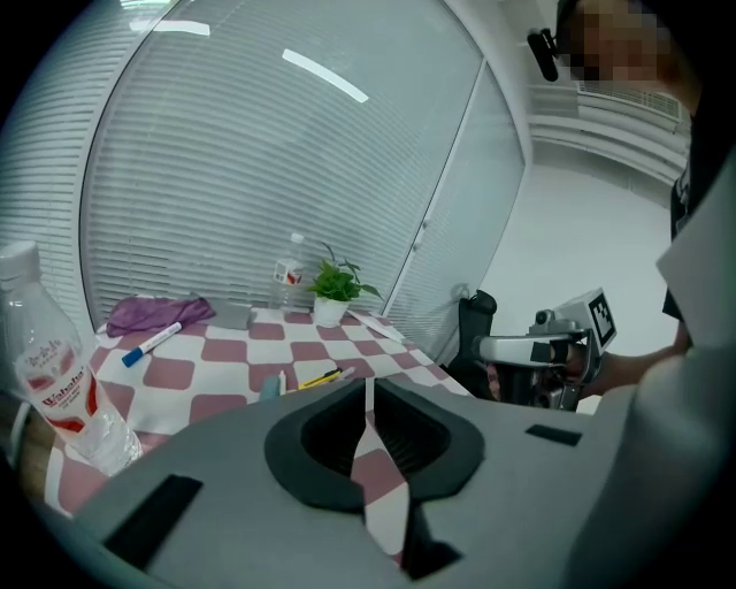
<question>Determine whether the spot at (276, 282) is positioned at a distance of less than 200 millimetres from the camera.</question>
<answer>no</answer>
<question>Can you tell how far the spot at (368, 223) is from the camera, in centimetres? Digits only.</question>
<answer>58.8</answer>
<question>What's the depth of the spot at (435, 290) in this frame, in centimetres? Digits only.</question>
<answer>104.5</answer>
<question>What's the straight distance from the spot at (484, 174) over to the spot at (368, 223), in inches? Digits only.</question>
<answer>34.9</answer>
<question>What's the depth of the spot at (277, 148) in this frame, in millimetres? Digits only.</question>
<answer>332</answer>
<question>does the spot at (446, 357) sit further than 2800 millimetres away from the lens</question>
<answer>no</answer>
